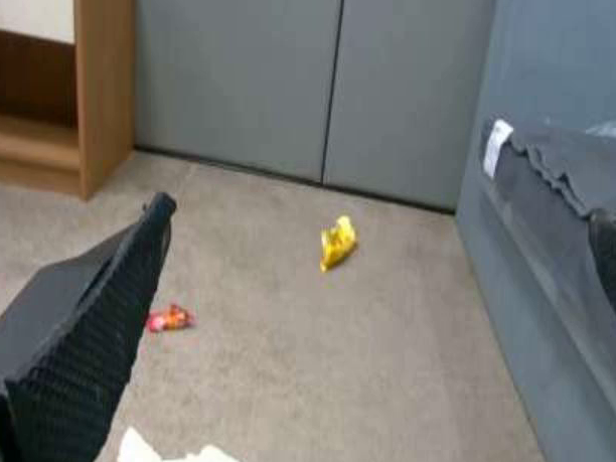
**Question:** the depth at the point at 62,5 (cm)? A rough figure will do. Digits only.
**Answer:** 105

**Question:** Work out whether the point at 192,146 or the point at 328,235 is the more distant one.
**Answer:** point at 192,146

**Question:** Tell me how much more distant the point at 326,85 is than the point at 500,112. Answer in cm. A rough figure will do. Digits only.
**Answer:** 22

**Question:** Give me the depth of the point at 548,387. Answer in cm. A rough figure will do. Digits only.
**Answer:** 74

**Question:** Less than 240 cm between the lens and the point at 396,75?
**Answer:** yes

